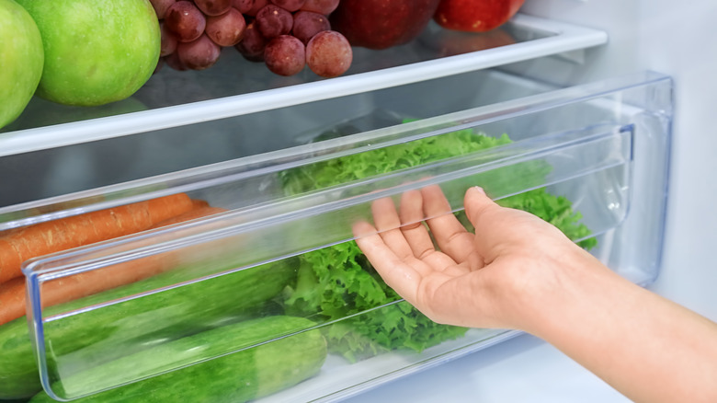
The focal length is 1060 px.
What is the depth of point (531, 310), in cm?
44.9
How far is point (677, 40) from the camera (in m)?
0.565
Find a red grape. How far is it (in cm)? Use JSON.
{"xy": [329, 54], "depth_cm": 53.3}
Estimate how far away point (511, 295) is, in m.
0.453
